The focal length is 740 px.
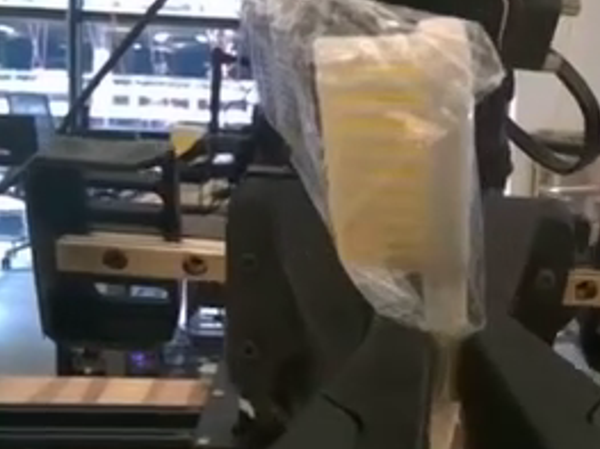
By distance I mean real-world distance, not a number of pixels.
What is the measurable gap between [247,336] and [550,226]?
78 millimetres

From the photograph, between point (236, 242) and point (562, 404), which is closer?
point (562, 404)

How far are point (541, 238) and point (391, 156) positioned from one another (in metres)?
0.09

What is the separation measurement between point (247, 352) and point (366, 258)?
0.10 m

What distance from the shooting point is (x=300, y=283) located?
16.4cm

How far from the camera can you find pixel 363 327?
15.2cm

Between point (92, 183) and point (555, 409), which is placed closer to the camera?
point (555, 409)

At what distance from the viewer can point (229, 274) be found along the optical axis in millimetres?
180

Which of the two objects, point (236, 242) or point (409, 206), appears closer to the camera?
point (409, 206)

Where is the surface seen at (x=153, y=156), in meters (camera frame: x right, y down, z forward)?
(-0.036, -0.017, 0.190)

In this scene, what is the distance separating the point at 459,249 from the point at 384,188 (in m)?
0.01

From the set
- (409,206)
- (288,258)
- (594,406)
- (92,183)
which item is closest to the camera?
(594,406)

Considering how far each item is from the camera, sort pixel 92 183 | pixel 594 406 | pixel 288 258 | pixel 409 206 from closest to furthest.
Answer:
pixel 594 406
pixel 409 206
pixel 288 258
pixel 92 183

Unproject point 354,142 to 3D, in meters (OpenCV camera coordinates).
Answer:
(0.007, -0.010, 0.090)

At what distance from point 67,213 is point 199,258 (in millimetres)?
35

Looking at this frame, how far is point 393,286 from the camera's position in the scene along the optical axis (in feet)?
0.31

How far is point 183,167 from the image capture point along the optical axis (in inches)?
8.08

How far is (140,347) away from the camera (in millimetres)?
210

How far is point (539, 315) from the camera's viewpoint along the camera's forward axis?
0.18 meters

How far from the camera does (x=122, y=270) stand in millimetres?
195

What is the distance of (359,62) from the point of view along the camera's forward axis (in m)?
0.09

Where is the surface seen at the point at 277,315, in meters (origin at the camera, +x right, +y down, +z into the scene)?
(-0.005, 0.021, 0.177)
